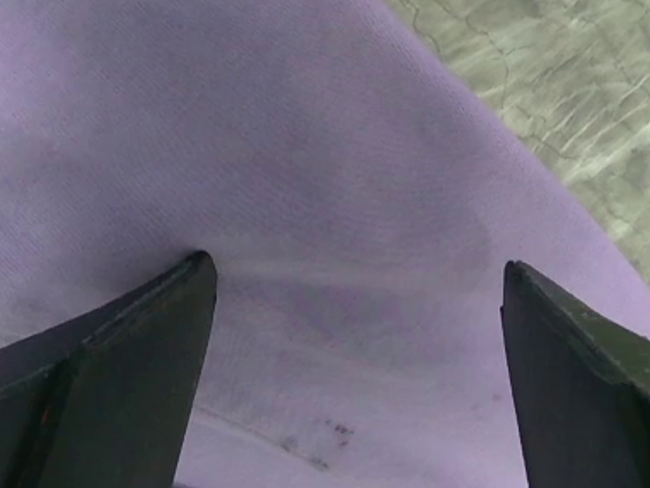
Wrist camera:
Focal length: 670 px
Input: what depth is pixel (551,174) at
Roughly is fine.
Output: Relative to the camera, pixel (551,174) sits at a depth of 17 centimetres.
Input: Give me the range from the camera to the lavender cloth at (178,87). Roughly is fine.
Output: The distance from the camera to the lavender cloth at (178,87) is 13 centimetres.
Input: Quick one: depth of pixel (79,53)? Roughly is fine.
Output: The estimated depth of pixel (79,53) from the camera is 12 centimetres.
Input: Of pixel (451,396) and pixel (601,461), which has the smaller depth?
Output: The nearer to the camera, of pixel (451,396) and pixel (601,461), is pixel (601,461).
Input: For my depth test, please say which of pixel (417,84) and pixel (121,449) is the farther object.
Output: Of pixel (417,84) and pixel (121,449), the more distant from the viewpoint is pixel (417,84).
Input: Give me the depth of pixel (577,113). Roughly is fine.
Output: The distance from the camera to pixel (577,113) comes out to 16 centimetres.
